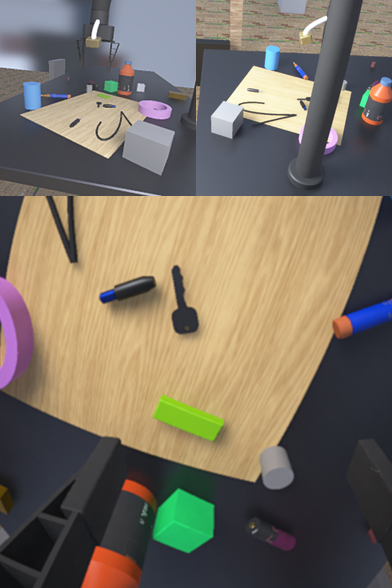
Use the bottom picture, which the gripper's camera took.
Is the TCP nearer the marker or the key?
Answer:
The key
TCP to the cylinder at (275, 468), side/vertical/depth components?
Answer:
Right by 3.7 cm / down by 8.1 cm / forward by 8.2 cm
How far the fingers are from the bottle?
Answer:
16.3 cm
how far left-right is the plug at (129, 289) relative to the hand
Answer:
Left by 7.2 cm
